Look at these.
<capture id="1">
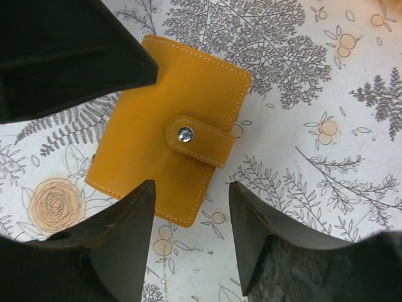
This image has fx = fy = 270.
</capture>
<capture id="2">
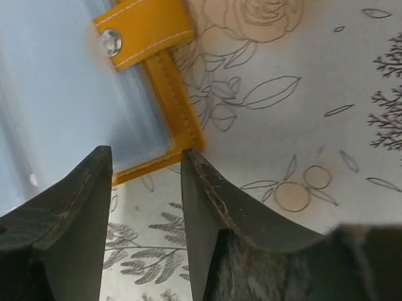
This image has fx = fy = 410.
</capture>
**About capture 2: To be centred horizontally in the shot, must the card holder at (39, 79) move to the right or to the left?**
Right.

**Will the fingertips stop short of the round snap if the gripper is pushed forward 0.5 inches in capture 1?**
Yes.

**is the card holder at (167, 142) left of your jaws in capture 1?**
Yes.

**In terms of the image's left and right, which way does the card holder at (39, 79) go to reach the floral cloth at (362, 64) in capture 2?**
Right.

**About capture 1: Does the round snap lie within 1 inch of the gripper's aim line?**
Yes.

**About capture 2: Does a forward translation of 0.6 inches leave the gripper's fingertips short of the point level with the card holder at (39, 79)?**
Yes.

